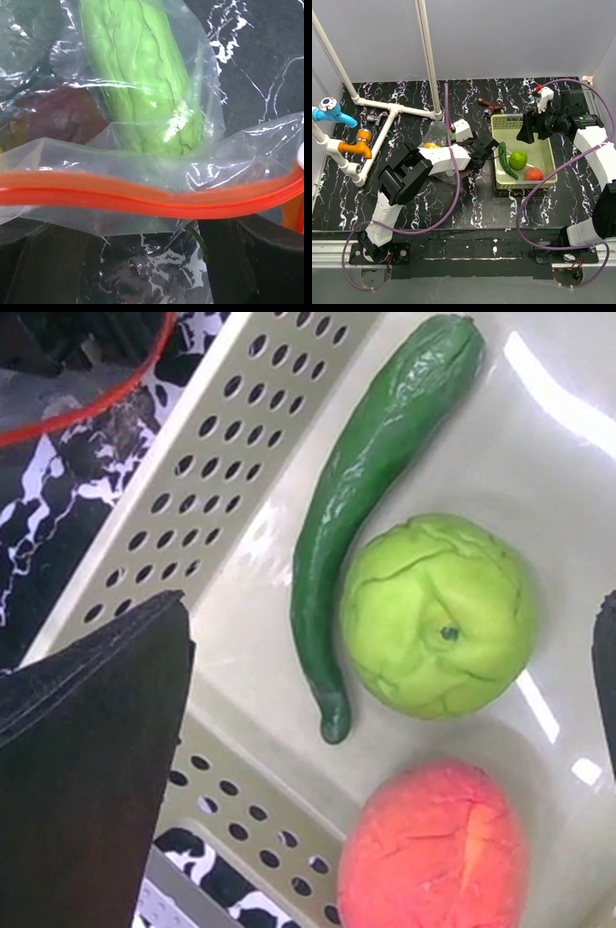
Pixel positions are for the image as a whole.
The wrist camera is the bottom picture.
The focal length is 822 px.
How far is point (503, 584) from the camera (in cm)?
25.2
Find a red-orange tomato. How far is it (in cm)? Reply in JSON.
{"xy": [429, 853], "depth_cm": 25.4}
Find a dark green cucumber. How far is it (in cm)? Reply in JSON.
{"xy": [365, 482], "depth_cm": 28.7}
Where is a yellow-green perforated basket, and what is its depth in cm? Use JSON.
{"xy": [278, 397], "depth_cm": 28.8}
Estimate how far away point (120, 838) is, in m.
0.111
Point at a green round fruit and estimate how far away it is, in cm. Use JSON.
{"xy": [439, 615], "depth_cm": 24.4}
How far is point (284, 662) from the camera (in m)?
0.324
